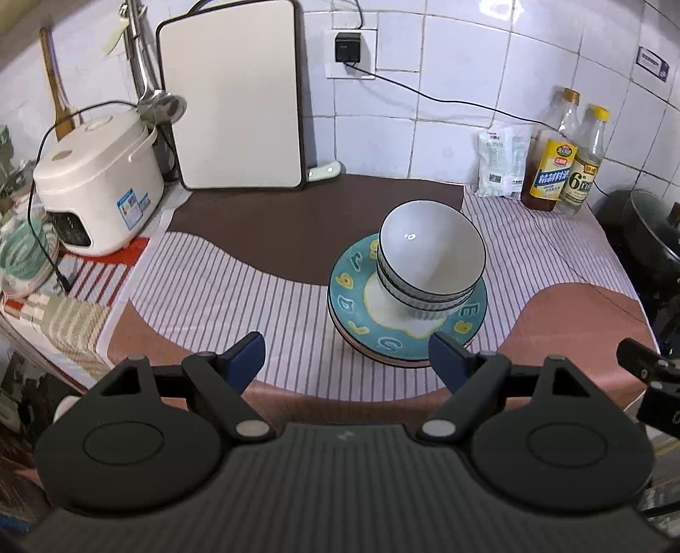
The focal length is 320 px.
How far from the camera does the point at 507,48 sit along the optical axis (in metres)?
0.40

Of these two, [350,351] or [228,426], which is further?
[350,351]

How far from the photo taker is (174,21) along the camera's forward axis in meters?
0.38

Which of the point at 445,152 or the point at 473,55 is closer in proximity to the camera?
the point at 473,55

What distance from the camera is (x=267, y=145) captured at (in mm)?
543

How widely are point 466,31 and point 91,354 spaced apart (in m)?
0.81

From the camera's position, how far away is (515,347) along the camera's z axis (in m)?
0.37

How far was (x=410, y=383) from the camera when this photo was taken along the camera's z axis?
0.35 m

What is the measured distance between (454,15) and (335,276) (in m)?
0.46

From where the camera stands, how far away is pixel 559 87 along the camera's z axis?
1.410 feet

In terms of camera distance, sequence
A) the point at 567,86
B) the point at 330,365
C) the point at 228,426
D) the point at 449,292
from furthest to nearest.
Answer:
the point at 567,86 > the point at 330,365 > the point at 449,292 > the point at 228,426

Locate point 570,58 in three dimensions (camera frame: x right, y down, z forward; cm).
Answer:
(41.6, -37.6, 37.9)

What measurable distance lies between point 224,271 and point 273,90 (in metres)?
0.31

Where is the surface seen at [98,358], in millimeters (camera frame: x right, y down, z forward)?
(-391, 150, 382)

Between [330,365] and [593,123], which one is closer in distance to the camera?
[330,365]

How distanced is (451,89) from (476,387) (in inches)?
21.95

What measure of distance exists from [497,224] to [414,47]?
347 mm

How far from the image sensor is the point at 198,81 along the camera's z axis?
1.521ft

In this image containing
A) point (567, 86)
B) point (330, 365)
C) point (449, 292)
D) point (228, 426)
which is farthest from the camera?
point (567, 86)

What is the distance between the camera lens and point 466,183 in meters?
0.62

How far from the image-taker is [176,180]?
25.12 inches

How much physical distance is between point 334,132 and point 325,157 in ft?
0.20

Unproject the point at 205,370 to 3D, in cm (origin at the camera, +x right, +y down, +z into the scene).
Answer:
(-4.2, 3.2, 8.6)
